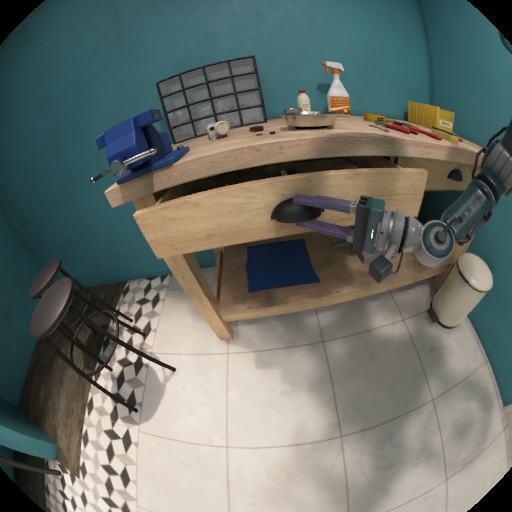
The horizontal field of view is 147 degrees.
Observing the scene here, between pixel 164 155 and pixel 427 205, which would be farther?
pixel 427 205

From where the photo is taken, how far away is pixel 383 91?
0.646m

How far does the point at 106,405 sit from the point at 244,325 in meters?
1.011

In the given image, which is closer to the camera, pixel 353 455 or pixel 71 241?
pixel 353 455

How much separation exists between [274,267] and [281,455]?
2.881 feet

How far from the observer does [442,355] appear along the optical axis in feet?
2.026

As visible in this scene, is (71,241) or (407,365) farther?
(71,241)

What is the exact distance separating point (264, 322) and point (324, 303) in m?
0.351

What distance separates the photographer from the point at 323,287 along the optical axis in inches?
32.77

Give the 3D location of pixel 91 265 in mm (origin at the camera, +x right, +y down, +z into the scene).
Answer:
(-1439, 83, 1334)

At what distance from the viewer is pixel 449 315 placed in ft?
2.176

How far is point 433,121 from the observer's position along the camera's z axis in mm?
517

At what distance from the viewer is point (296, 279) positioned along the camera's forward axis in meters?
0.889

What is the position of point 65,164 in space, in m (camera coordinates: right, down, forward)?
(-1.209, -0.581, 0.757)

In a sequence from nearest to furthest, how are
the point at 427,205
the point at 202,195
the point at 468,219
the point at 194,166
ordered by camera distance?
the point at 468,219, the point at 202,195, the point at 194,166, the point at 427,205

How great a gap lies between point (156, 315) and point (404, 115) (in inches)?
77.97

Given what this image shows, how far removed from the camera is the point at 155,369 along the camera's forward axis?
0.885 metres

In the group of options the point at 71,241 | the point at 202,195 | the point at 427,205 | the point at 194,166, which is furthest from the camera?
the point at 71,241

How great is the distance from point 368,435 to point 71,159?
6.908ft

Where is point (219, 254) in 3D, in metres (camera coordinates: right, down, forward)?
(-0.212, -0.009, 1.146)

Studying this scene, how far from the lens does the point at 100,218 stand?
1.060 meters

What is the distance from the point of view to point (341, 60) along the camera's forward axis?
0.565 meters

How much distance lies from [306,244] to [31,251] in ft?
8.700
